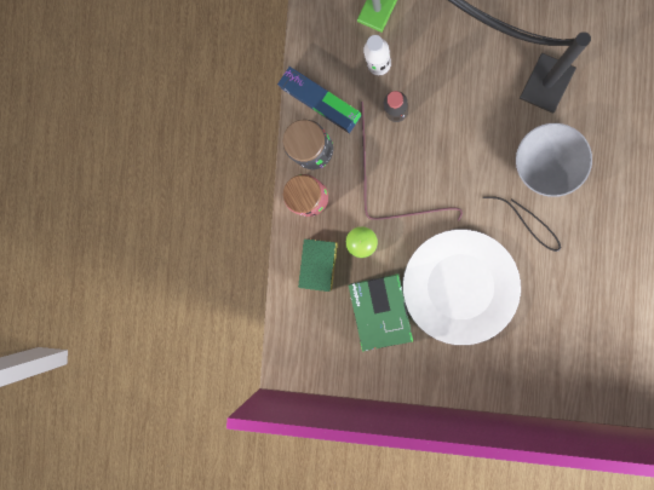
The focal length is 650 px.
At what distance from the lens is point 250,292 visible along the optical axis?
230.8cm

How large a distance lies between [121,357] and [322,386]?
124.7 cm

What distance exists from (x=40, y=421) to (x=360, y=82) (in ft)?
6.029

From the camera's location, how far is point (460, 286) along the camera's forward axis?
1.332m

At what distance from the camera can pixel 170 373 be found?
92.43 inches

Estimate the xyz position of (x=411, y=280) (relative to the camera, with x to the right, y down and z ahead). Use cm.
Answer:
(17.4, 7.2, 133.4)

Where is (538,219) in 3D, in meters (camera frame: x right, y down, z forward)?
(0.429, -0.052, 1.311)

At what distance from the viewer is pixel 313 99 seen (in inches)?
52.37

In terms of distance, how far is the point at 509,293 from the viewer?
1.309 metres

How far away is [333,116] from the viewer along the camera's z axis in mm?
1324

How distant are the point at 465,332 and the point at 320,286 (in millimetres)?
311

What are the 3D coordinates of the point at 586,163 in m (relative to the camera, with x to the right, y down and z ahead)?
(0.512, -0.160, 1.271)

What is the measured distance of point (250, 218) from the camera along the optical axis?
2.309 metres

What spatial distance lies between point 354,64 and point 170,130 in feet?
3.827

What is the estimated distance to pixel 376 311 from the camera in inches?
50.92

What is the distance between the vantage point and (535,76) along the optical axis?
51.23 inches

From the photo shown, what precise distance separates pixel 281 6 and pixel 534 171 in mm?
1339
